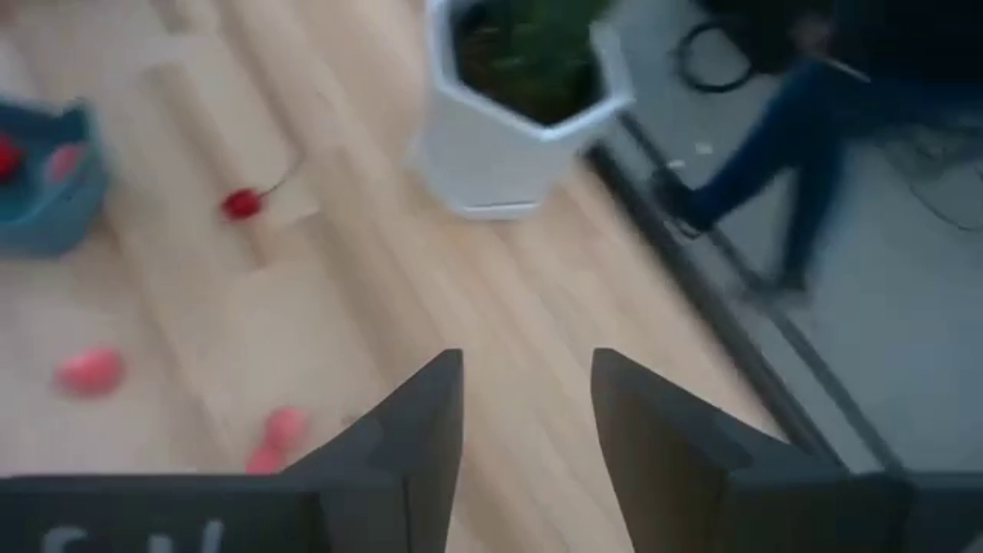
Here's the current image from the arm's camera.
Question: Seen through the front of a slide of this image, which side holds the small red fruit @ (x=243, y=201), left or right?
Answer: left

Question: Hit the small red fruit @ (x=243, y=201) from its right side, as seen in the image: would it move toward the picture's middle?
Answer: no

